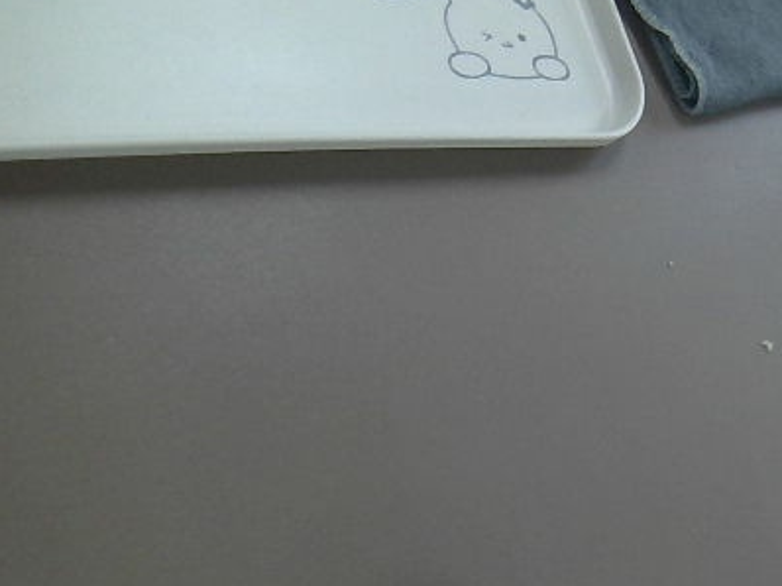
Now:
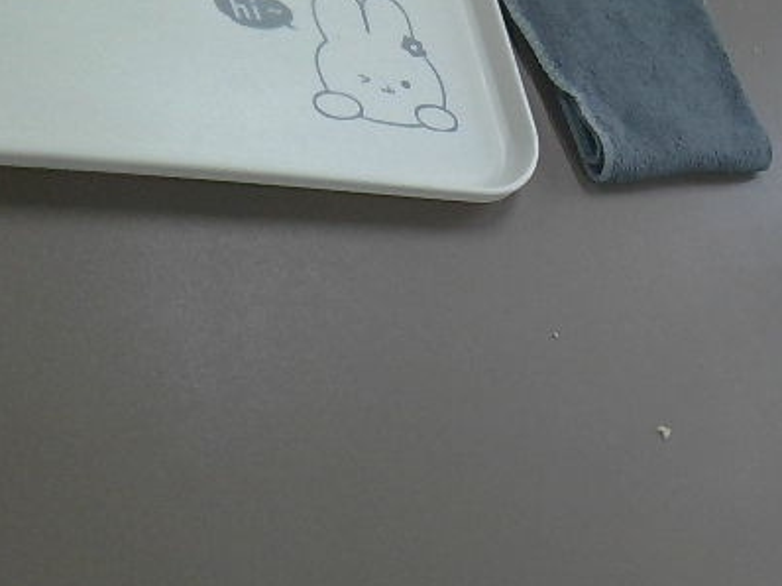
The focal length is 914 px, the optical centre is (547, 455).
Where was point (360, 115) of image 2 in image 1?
[488, 72]
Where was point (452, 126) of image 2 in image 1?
[565, 74]
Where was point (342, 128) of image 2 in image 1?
[475, 87]
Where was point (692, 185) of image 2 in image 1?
[770, 109]
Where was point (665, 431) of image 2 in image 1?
[768, 345]
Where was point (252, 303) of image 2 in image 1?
[426, 259]
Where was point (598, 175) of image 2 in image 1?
[692, 109]
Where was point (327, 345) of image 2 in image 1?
[489, 291]
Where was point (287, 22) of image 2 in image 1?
out of view
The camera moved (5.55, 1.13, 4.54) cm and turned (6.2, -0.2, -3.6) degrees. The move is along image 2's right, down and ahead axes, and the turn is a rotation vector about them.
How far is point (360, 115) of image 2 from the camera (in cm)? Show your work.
Match in image 1: (488, 72)
Lens distortion: small
Without the rotation = (488, 72) rotated by (-6.2, 0.2, 3.6) degrees = (514, 181)
Shift in x = 514 − 360 = 154 px
Pixels from centre = 514 − 547 = -33 px
Depth = (focal length × move right − pixels from centre × move ahead) / shift = (914 × 5.55 − (-33) × 4.54) / 154 = (5072.7 − (-149.82)) / 154 = 5222.52 / 154 = 33.9 cm
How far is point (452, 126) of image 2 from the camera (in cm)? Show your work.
Match in image 1: (565, 74)
Lens distortion: small
Without the rotation = (565, 74) rotated by (-6.2, 0.2, 3.6) degrees = (587, 187)
Shift in x = 587 − 452 = 135 px
Pixels from centre = 587 − 547 = 40 px
Depth = (focal length × move right − pixels from centre × move ahead) / shift = (914 × 5.55 − 40 × 4.54) / 135 = (5072.7 − 181.6) / 135 = 4891.1 / 135 = 36.2 cm
